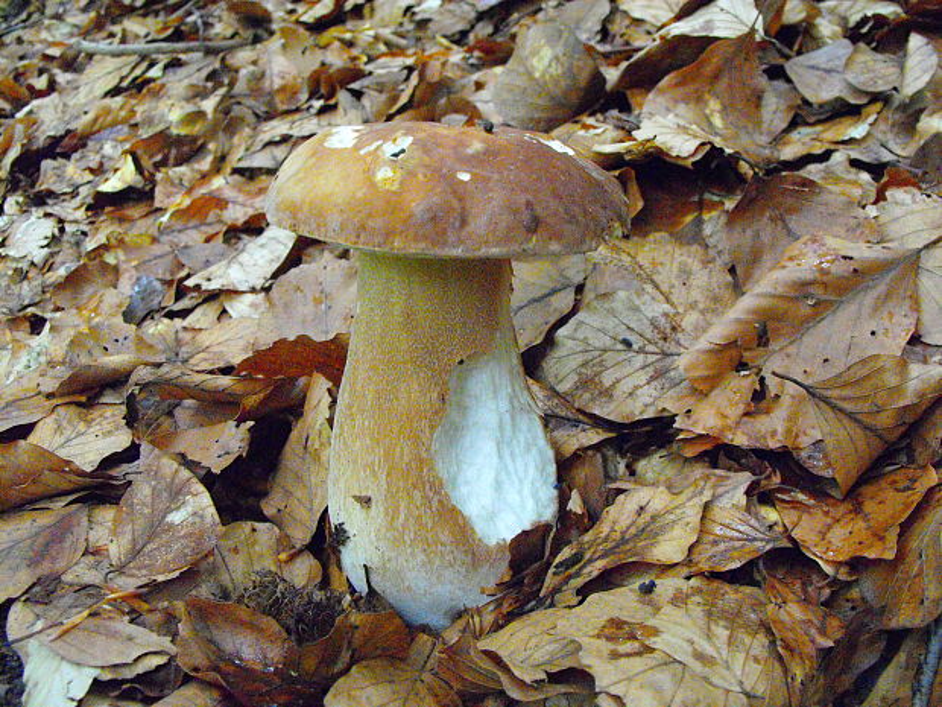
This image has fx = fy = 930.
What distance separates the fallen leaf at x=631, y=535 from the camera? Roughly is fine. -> It's 26 cm away.
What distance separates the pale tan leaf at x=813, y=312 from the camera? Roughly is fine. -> The pale tan leaf at x=813, y=312 sits about 29 cm away.
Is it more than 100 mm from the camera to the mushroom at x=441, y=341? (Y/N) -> Y.
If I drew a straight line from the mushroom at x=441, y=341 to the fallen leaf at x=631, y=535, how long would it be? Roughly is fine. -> 8 cm
